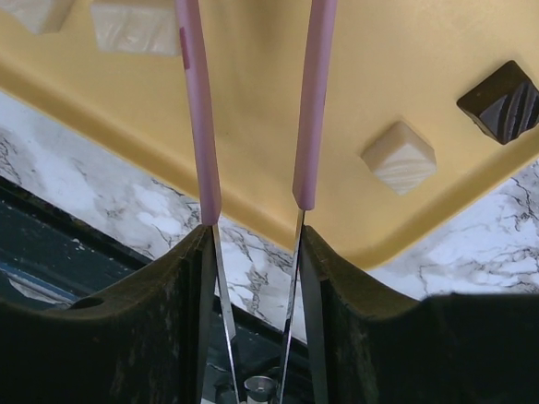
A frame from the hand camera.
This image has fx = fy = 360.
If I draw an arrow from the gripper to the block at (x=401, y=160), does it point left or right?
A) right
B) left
A)
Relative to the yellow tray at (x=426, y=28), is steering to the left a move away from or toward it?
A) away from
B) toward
A)
